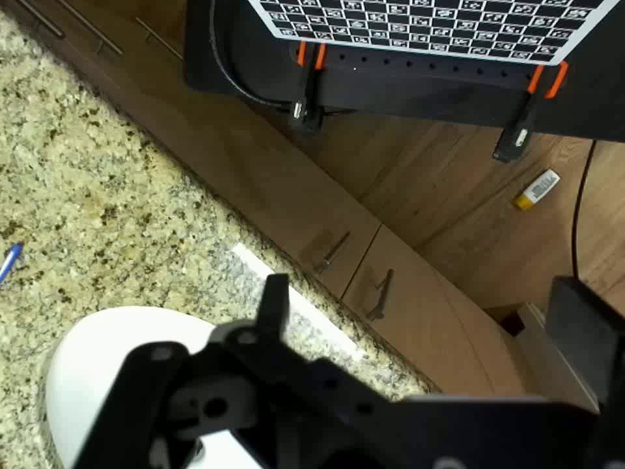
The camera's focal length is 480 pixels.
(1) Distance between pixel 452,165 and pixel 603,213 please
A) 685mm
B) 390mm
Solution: B
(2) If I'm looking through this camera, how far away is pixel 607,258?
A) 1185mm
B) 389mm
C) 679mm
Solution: A
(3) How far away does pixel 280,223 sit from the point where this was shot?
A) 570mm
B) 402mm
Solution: A
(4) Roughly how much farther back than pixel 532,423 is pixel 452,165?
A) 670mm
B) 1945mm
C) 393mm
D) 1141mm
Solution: D
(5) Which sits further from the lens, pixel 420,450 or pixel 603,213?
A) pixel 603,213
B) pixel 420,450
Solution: A
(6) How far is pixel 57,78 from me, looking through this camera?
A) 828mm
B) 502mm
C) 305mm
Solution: B
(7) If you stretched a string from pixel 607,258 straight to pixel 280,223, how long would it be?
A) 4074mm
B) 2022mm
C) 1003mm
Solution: C
